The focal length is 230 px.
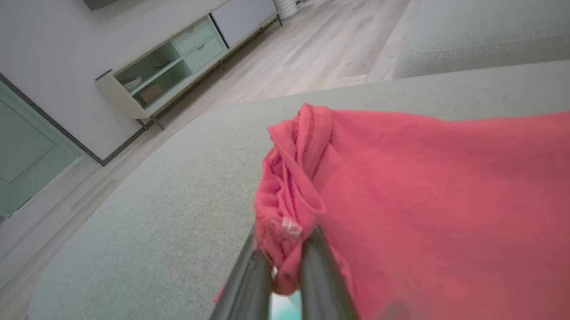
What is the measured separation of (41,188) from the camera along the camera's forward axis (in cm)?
222.4

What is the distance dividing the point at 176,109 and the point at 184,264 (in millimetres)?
2195

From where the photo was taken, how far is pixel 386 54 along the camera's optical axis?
3.834 ft

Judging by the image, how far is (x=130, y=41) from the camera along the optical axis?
1885 millimetres

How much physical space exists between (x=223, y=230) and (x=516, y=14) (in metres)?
0.49

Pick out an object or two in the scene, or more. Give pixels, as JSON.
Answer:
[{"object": "garment", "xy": [288, 210]}]

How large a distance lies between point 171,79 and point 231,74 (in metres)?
0.53

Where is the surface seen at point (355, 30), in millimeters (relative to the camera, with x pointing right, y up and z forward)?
(486, 892, 1607)

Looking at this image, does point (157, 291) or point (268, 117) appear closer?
point (157, 291)

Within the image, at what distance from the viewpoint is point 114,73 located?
1.66m

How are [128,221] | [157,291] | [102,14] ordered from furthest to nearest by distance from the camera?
[102,14], [128,221], [157,291]

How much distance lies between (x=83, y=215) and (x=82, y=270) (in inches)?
59.71

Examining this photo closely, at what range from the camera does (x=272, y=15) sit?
8.613ft

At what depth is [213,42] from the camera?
2.07 metres

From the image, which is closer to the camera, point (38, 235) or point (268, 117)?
point (268, 117)

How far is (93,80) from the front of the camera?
1743mm

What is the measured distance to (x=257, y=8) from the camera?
2432 millimetres

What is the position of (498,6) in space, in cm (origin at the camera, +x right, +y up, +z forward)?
(32.7, 23.7, 34.0)
